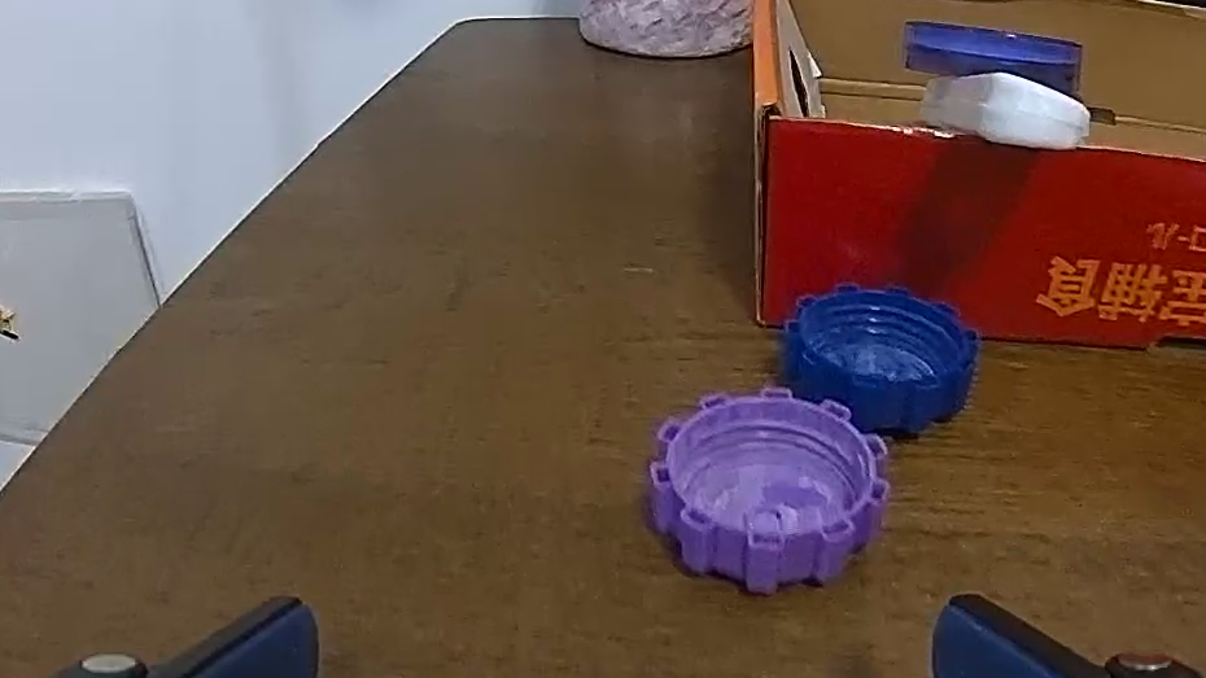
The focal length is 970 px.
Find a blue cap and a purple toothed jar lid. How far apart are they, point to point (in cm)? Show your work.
Blue cap: at (895, 358), depth: about 25.7 cm
Purple toothed jar lid: at (765, 486), depth: about 21.7 cm
Difference in the image plane: about 5.1 cm
Depth difference = 25.7 - 21.7 = 4.0 cm
Total distance = sqrt(difference in the image plane^2 + depth difference^2) = sqrt(5.1^2 + 4.0^2) = 6.5 cm
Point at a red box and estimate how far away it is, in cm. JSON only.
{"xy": [1134, 241], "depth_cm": 25.8}
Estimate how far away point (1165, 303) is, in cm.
27.0
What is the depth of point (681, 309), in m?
0.308
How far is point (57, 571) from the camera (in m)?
0.217
